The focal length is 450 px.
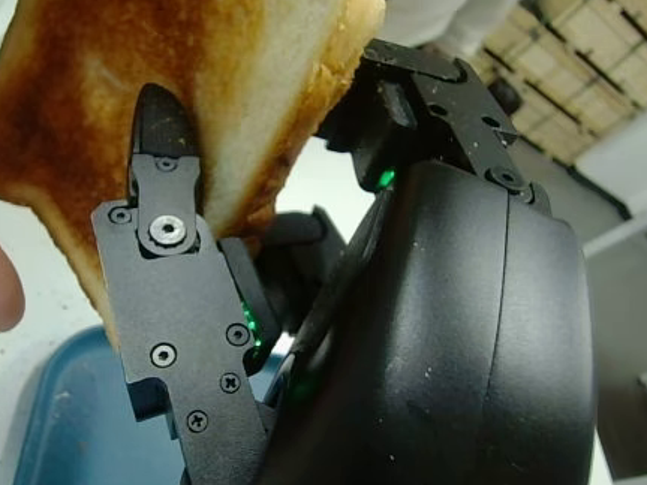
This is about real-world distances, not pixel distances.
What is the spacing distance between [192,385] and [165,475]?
170 millimetres

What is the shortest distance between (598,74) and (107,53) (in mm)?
4103

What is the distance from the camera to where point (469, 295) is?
67 millimetres

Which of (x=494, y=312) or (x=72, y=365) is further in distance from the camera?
(x=72, y=365)

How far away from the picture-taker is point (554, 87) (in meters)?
3.603

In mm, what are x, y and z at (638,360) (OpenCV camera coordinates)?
(1758, 664, 2682)

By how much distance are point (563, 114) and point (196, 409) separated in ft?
13.762

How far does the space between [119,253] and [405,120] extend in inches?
2.50

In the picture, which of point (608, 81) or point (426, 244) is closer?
point (426, 244)

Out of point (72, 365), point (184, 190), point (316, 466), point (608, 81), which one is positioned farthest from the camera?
point (608, 81)

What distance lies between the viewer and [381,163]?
10.2 centimetres

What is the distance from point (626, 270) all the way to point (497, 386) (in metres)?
3.917

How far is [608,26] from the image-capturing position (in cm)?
329.3

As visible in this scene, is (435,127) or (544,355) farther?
(435,127)

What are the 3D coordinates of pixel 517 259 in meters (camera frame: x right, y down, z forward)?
(0.030, 0.003, 0.073)

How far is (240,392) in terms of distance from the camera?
0.216 ft

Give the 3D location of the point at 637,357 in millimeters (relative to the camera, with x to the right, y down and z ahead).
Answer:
(1750, 647, 2683)

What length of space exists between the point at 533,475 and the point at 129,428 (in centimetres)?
19.5

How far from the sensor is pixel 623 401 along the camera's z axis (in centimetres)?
233.4

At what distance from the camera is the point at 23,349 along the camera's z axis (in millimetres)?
193

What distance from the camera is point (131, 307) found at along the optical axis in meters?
0.068

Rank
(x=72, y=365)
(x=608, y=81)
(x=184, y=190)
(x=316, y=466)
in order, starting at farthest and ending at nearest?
(x=608, y=81), (x=72, y=365), (x=184, y=190), (x=316, y=466)

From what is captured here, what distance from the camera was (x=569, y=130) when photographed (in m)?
3.770
